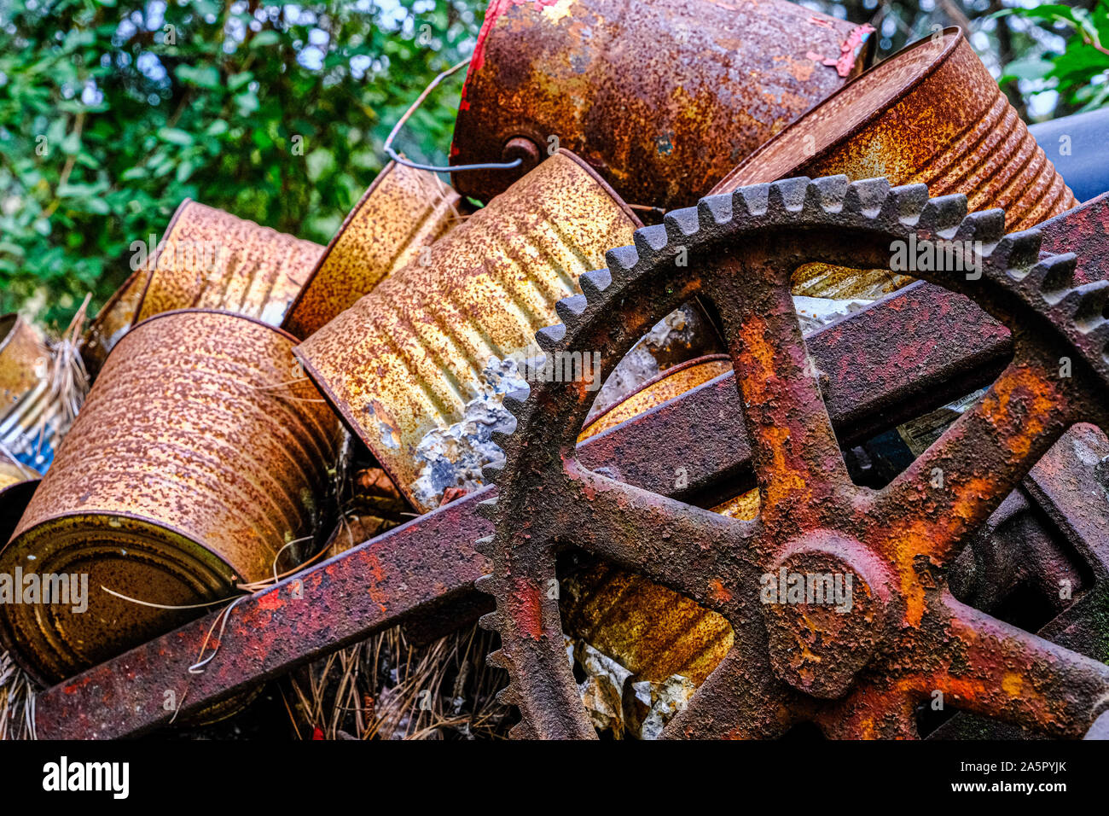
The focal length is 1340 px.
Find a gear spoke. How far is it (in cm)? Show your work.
Location: (779, 393)
Edge pixels: (746, 247), (809, 524)
Span in the image = √((809 − 746)² + (524 − 247)²) = 284 px
True span ≈ 11.4 cm
Distance = focal length × true span ÷ span in the image = 1340 × 11.4 ÷ 284 = 53.8 cm
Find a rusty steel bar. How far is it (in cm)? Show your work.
Location: (457, 523)
Edge pixels: (44, 730), (976, 317)
Span in the image = √((976 − 44)² + (730 − 317)²) = 1019 px
True span ≈ 48.6 cm
Distance = focal length × true span ÷ span in the image = 1340 × 48.6 ÷ 1019 = 63.9 cm
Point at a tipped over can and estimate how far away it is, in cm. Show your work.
Location: (919, 141)
Edge pixels: (712, 191), (1031, 137)
Span in the image = √((1031 − 712)² + (191 − 137)²) = 324 px
True span ≈ 15.8 cm
Distance = focal length × true span ÷ span in the image = 1340 × 15.8 ÷ 324 = 65.3 cm
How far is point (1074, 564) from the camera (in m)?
0.58
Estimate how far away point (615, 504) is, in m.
0.57
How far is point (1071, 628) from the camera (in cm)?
57.0
